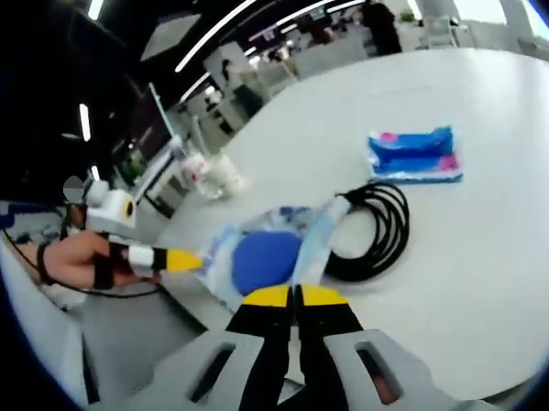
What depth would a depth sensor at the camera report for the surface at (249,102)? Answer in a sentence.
Judging by eye, the surface at (249,102) is 328.2cm from the camera.

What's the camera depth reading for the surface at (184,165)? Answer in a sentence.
From the lens, the surface at (184,165) is about 39.3cm away.

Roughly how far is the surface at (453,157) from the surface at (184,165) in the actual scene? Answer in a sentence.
The distance separating the surface at (453,157) and the surface at (184,165) is roughly 48.4cm.

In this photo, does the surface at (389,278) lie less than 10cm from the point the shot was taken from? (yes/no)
no

